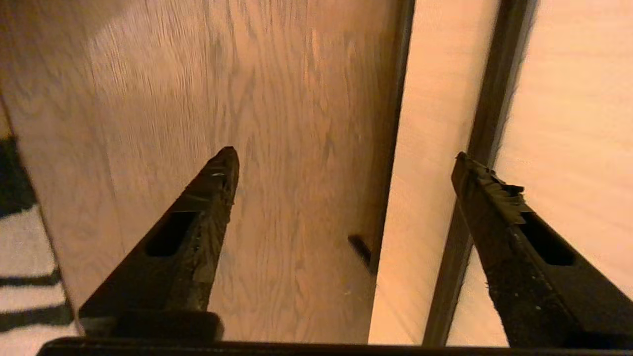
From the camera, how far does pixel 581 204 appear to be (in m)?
0.189

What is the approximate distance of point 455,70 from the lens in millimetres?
286

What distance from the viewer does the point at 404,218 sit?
386mm

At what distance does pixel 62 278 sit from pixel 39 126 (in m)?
0.221

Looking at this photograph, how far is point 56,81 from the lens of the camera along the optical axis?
0.372m

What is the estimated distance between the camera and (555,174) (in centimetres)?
20.3

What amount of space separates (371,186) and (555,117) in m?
0.361

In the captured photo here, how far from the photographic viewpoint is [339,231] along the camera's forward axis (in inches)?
22.44

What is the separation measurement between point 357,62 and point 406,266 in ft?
0.964

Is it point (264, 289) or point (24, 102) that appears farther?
point (264, 289)

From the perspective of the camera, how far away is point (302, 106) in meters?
0.469

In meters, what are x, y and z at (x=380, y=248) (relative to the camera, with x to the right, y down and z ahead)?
(0.089, 0.098, 0.460)

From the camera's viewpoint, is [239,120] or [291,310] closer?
[239,120]

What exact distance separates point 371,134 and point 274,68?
0.184 metres

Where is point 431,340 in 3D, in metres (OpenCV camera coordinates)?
(0.114, 0.161, 0.320)

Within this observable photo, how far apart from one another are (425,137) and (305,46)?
8.56 inches

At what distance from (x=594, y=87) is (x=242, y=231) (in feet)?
1.501

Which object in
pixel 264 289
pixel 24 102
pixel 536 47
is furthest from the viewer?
pixel 264 289

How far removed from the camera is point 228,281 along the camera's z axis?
0.542 m

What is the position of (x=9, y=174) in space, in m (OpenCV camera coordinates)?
(-0.382, -0.007, 0.389)

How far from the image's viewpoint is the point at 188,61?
406 millimetres

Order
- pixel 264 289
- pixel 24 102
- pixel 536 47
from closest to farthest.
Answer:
1. pixel 536 47
2. pixel 24 102
3. pixel 264 289

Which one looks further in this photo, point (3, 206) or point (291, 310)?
point (291, 310)
